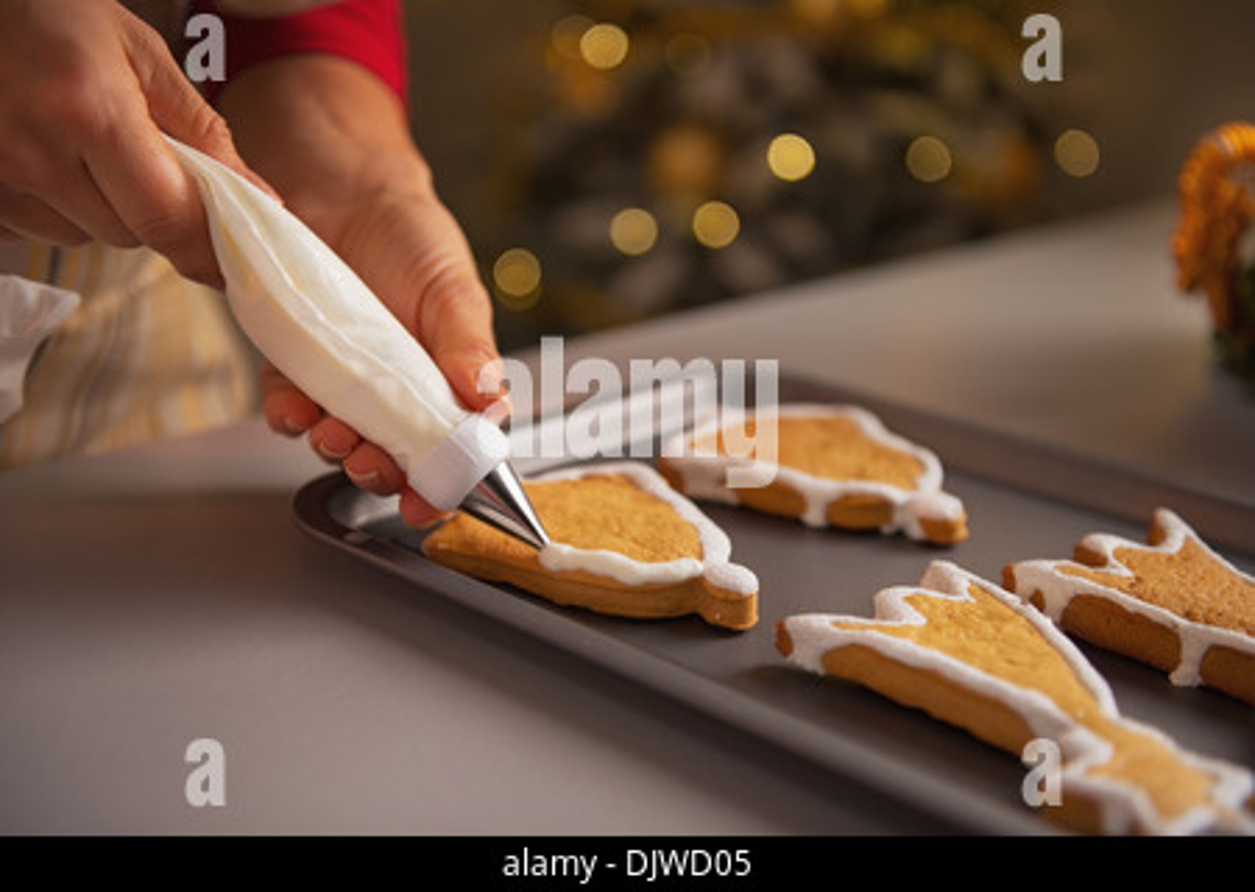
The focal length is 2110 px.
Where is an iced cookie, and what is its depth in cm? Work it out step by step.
Pixel: (612, 550)
Endpoints: (439, 528), (754, 575)
Span in pixels = √((754 − 439)² + (575 − 528)²) = 318 px
Physical span ≈ 10.7 cm
Depth = focal length × physical span ÷ span in pixels = 2110 × 10.7 ÷ 318 = 71.0 cm
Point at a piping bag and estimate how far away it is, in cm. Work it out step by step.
Pixel: (355, 352)
Endpoints: (168, 137), (536, 547)
Span in pixels = √((536 − 168)² + (547 − 137)²) = 551 px
Physical span ≈ 18.3 cm
Depth = focal length × physical span ÷ span in pixels = 2110 × 18.3 ÷ 551 = 70.1 cm
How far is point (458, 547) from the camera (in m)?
0.71
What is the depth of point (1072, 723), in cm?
60.9
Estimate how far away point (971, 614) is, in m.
0.67
